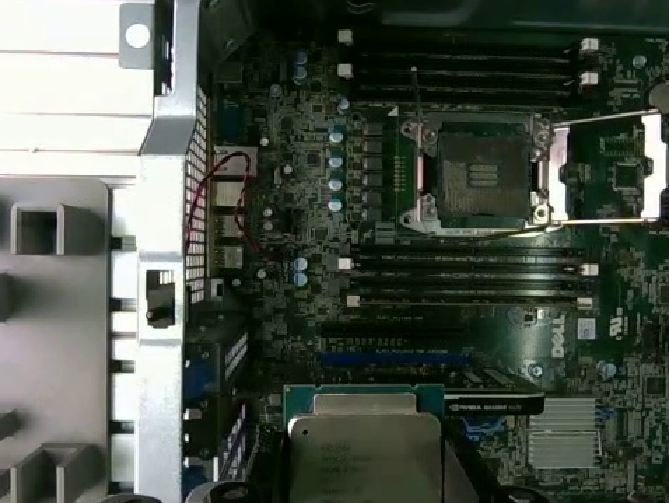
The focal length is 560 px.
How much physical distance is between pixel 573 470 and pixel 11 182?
40.0 cm

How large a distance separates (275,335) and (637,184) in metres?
0.25

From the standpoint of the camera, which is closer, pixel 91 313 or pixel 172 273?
pixel 172 273

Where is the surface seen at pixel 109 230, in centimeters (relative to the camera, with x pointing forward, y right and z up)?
(35.6, -14.4, 1.3)

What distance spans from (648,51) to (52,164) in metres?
0.39

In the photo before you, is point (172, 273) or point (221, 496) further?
point (172, 273)

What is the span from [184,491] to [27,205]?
20.5cm

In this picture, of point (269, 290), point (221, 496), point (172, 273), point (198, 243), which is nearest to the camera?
point (221, 496)

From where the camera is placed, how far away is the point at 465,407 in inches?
10.77

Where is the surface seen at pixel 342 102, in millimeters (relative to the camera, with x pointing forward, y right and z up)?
(337, 5, 89)

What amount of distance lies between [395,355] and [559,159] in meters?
0.15

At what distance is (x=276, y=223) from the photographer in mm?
339

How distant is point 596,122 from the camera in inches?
13.53

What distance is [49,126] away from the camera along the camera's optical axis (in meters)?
0.36

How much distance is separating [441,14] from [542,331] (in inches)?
8.02

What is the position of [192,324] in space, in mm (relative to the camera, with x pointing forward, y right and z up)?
(265, -68, -35)

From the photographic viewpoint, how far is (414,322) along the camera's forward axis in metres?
0.34

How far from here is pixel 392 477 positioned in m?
0.15

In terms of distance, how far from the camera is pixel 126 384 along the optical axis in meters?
0.36

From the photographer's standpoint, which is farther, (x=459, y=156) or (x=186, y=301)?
(x=459, y=156)

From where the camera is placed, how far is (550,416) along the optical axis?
0.34 metres

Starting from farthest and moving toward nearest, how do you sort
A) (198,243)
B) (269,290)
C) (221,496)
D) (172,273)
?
(269,290) > (198,243) > (172,273) > (221,496)

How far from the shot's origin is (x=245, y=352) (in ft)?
1.05
